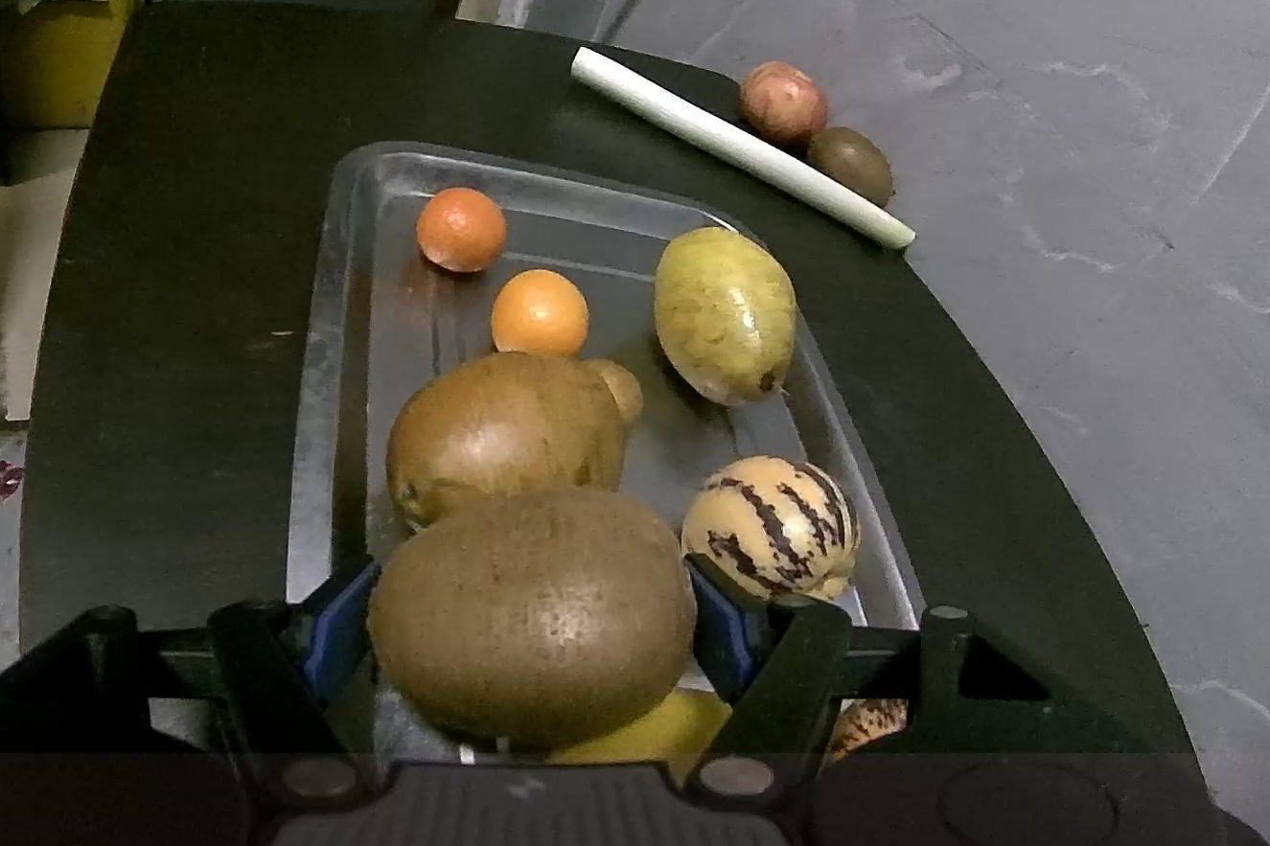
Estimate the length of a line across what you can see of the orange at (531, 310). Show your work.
Real size ≈ 3.1 cm
Endpoints: (493, 307), (587, 315)
Apparent size = √((587 − 493)² + (315 − 307)²) = 94 px
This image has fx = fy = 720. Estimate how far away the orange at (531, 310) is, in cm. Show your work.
Depth = focal length × real size / apparent size = 720 × 3.1 / 94 = 23.7 cm
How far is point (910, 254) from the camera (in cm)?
43.1
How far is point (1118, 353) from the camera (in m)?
0.30
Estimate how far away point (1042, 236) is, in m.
0.34
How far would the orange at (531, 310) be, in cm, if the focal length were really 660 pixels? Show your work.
Depth = focal length × real size / apparent size = 660 × 3.1 / 94 = 21.8 cm
